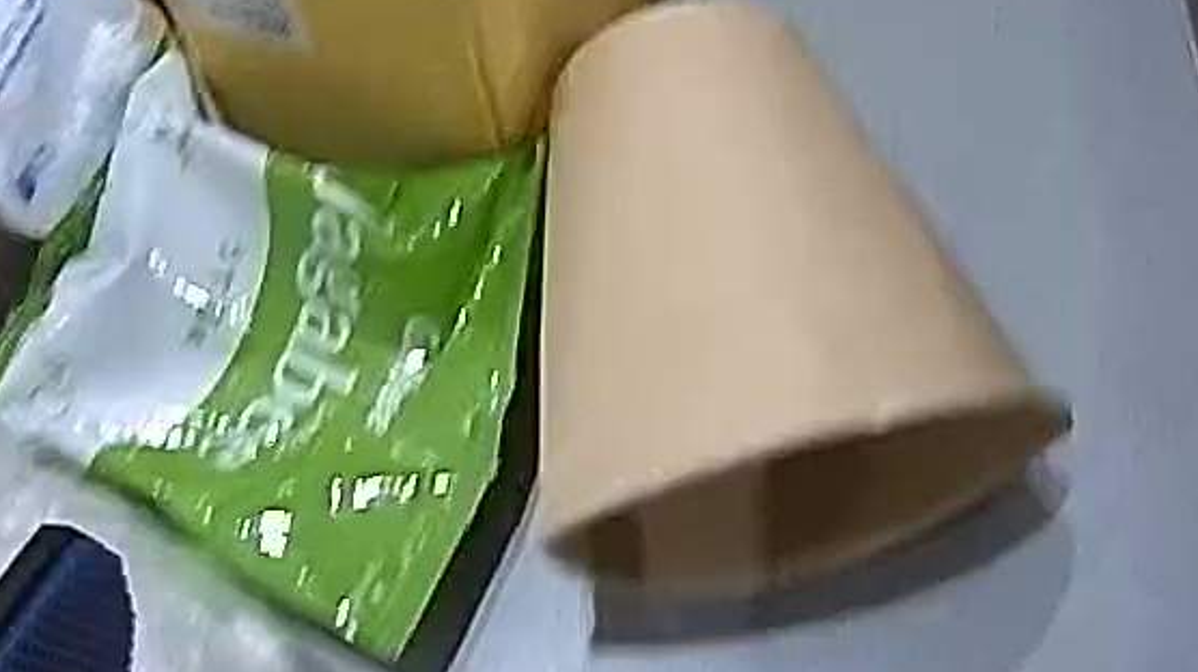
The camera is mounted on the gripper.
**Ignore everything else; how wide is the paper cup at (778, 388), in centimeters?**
Probably around 7.2 centimeters.

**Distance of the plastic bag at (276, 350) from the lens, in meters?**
Around 0.240 meters.

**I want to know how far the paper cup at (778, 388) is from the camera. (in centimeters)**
I'd say 18.5 centimeters.

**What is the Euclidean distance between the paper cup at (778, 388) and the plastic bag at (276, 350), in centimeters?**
I get 10.5 centimeters.

